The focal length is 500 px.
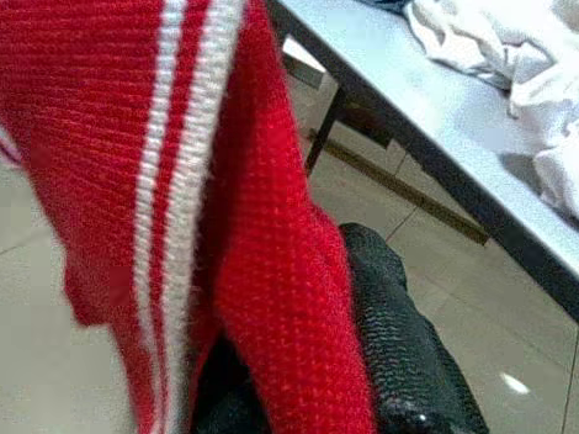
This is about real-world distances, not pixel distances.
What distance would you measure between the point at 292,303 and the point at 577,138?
0.769 feet

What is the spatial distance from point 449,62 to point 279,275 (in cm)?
42.7

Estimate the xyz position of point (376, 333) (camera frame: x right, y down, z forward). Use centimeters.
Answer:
(1.1, 1.5, 6.3)

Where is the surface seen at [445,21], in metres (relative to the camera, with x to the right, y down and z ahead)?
(0.144, -0.181, 0.461)

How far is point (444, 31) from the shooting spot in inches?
17.98

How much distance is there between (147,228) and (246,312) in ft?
0.054

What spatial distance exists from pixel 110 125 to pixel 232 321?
0.092 feet

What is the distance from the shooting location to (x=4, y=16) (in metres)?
0.063

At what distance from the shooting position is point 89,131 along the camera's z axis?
0.204 feet

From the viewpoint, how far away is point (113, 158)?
6.1 cm

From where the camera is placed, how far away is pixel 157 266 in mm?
62

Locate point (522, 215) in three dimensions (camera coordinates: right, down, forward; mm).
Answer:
(115, -1, 249)

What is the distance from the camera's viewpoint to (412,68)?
1.322ft

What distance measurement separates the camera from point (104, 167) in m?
0.062

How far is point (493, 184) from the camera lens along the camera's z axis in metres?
0.266

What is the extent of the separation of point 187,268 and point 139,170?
1.3cm

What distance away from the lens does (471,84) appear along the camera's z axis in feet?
1.340

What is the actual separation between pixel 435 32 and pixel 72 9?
0.459 m
